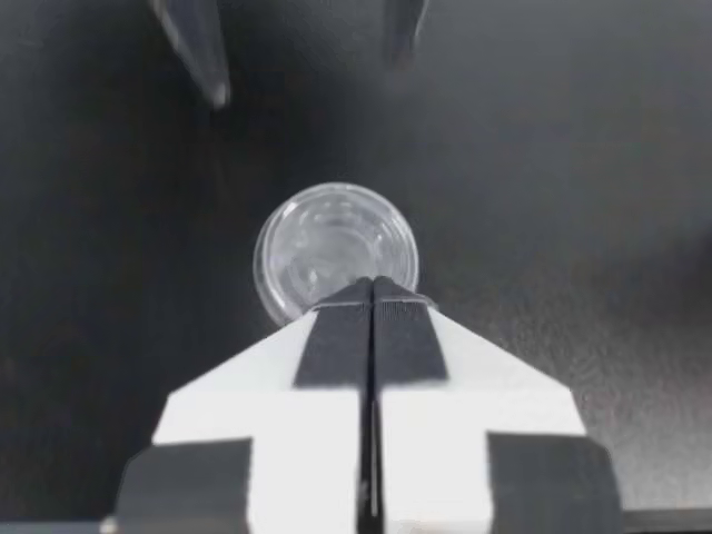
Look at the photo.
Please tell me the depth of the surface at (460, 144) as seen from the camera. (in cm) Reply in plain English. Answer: The distance between the camera and the surface at (460, 144) comes out to 24.1 cm.
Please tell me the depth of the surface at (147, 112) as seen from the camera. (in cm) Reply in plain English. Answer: The distance between the camera and the surface at (147, 112) comes out to 21.6 cm.
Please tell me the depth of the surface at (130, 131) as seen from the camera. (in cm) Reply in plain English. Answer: The distance between the camera and the surface at (130, 131) comes out to 21.3 cm.
